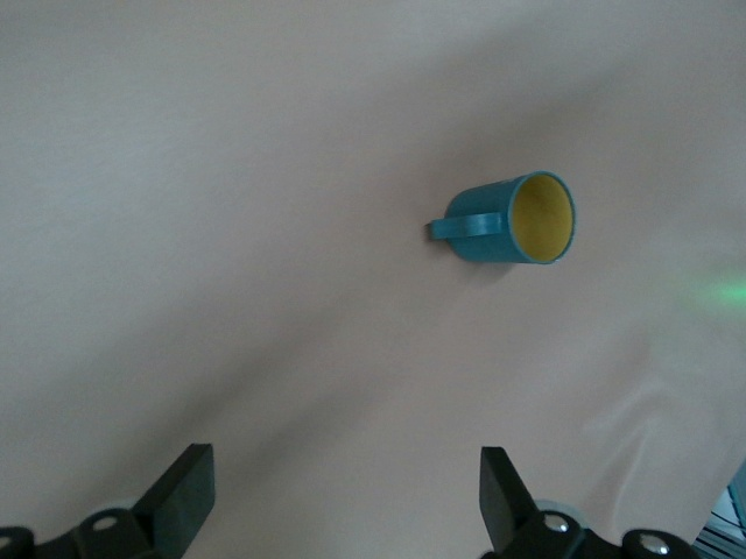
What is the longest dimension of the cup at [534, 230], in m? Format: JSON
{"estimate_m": 0.12}
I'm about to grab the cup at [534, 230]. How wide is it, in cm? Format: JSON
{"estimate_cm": 7}
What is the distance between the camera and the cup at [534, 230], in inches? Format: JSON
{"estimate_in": 17}
